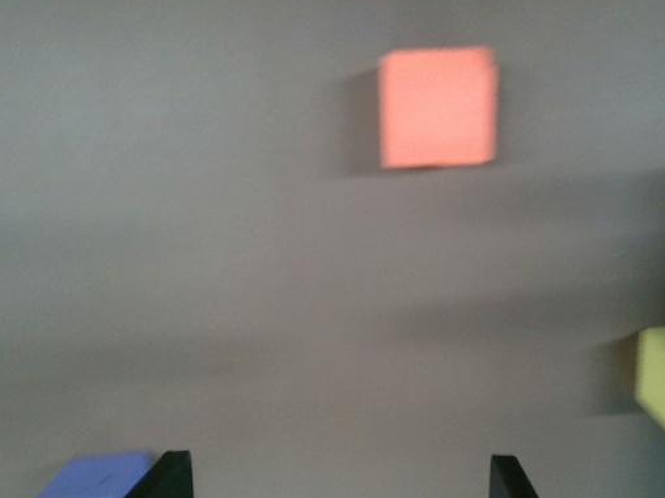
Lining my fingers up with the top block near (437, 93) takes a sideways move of 4.5 cm to the right.
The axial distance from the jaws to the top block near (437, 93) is 13.8 cm.
